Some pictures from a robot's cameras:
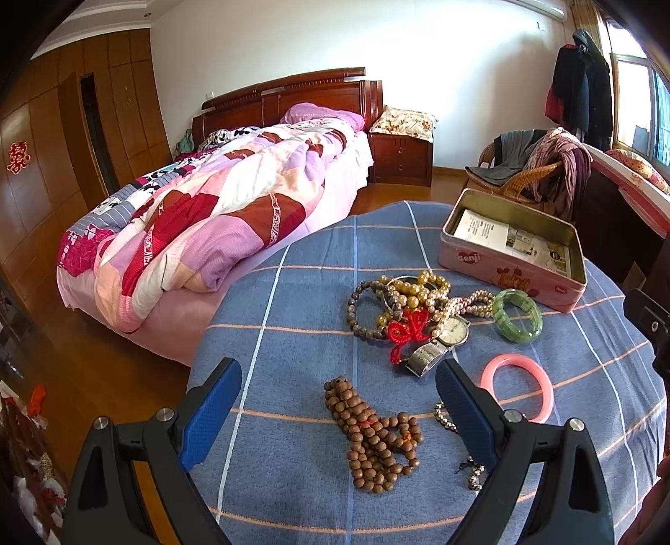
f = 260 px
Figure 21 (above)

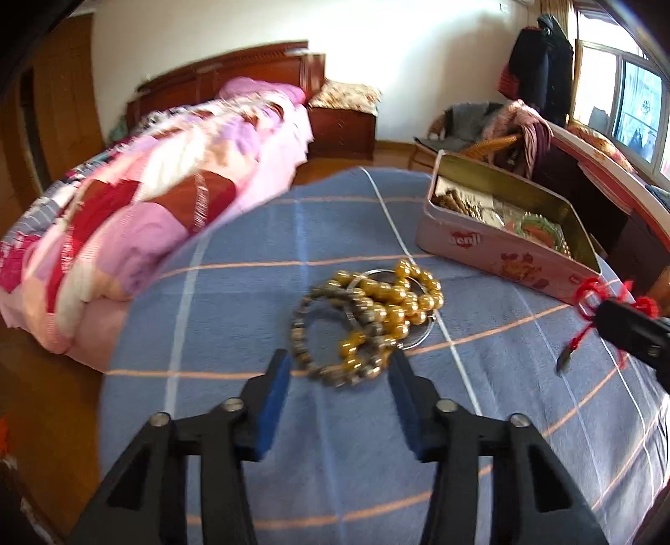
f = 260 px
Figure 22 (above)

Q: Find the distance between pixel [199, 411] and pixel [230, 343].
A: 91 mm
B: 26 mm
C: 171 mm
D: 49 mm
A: D
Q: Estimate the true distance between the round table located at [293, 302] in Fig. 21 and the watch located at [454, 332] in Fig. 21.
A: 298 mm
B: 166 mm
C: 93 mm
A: B
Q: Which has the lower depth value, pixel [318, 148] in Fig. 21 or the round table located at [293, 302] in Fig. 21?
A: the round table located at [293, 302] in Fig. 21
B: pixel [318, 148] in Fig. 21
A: A
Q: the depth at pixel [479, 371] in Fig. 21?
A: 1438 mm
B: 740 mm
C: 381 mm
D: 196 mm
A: D
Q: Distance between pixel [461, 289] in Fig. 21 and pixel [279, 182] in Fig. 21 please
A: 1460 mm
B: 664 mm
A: B
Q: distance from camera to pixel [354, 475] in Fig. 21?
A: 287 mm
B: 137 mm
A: B
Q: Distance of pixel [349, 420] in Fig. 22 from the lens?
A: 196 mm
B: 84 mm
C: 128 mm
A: C
